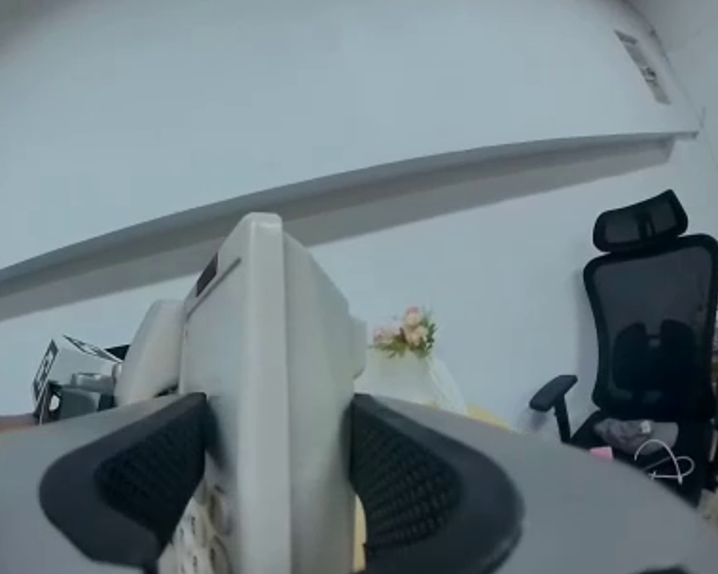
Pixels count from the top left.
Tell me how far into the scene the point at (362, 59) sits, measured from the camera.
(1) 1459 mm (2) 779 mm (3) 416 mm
(2)
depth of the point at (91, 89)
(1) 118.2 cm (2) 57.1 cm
(2)
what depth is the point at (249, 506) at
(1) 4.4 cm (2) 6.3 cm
(2)
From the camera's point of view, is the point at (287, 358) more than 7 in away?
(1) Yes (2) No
(2)
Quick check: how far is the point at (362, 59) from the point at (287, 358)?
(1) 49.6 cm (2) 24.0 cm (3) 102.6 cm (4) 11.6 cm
(3)
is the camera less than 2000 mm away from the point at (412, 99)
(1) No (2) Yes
(2)
